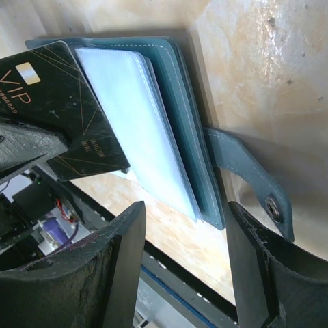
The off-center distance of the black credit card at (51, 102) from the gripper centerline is 8 cm to the left.
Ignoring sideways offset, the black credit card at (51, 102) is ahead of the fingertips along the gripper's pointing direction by 6 cm.
